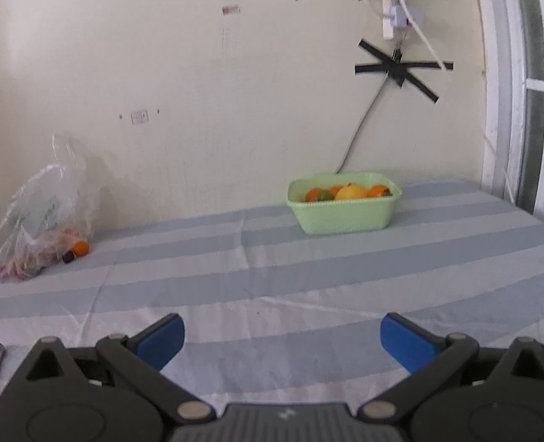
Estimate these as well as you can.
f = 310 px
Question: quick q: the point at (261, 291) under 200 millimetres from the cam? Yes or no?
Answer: No

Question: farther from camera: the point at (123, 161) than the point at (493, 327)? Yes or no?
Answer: Yes

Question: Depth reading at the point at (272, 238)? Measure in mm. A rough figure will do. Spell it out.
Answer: Four hundred sixty-three millimetres

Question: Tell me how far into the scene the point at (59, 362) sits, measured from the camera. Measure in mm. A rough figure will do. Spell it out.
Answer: Sixty-seven millimetres

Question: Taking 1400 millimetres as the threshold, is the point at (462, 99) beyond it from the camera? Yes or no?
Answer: No

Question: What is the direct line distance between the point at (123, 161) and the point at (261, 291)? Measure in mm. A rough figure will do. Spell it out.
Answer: Four hundred nine millimetres

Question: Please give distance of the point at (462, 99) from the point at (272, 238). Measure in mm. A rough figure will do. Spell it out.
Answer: Five hundred twenty-one millimetres

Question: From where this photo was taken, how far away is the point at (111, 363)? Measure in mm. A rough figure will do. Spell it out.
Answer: Seventy-two millimetres

